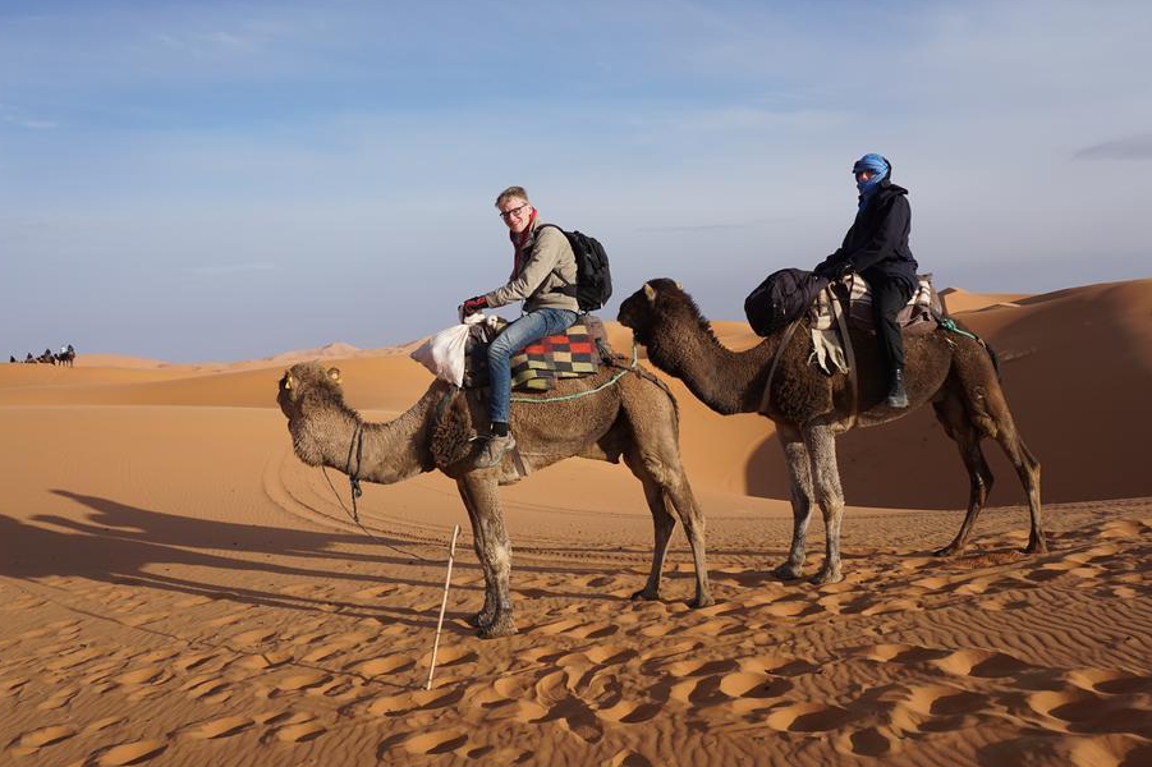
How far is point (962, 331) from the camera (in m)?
7.869
